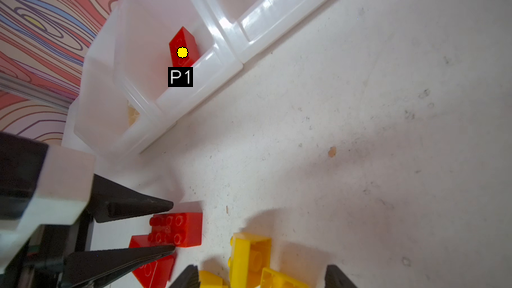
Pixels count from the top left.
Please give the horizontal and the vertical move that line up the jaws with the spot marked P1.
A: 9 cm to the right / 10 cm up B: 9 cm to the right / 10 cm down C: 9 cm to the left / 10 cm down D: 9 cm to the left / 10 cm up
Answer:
D
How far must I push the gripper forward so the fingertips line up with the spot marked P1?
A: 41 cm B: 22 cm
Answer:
B
